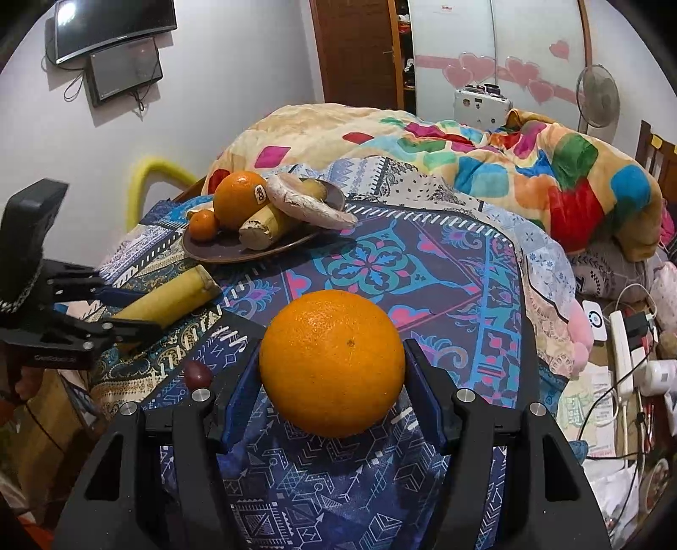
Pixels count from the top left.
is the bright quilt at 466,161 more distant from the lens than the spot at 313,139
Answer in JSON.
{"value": false}
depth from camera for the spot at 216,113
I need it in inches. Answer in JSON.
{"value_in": 51.8}
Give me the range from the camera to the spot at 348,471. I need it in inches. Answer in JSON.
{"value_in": 4.3}
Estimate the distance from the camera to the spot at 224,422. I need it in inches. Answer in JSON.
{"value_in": 2.6}
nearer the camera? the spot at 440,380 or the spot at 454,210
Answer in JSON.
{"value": "spot at 440,380"}
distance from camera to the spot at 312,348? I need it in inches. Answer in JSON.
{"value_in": 3.7}
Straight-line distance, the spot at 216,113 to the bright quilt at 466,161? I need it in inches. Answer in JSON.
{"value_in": 61.9}
